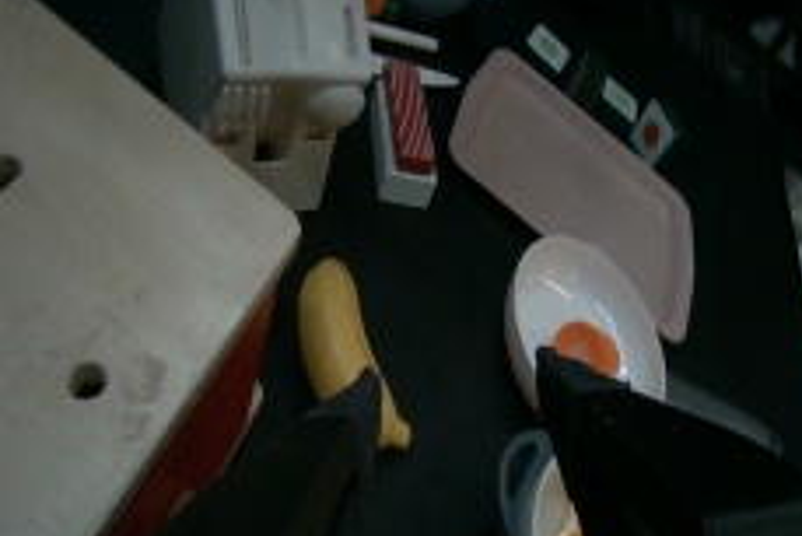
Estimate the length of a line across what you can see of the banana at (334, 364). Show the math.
True size ≈ 3.1 cm
Endpoints: (310, 374), (372, 350)
Apparent size = sqrt((372 - 310)^2 + (374 - 350)^2) = 66 px
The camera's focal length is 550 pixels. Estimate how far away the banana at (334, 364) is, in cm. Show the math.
Depth = focal length * true size / apparent size = 550 * 3.1 / 66 = 25.8 cm
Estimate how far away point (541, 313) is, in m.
0.346
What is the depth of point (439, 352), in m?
0.316
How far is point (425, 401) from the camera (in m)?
0.299
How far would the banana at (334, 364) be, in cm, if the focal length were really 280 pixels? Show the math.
Depth = focal length * true size / apparent size = 280 * 3.1 / 66 = 13.2 cm
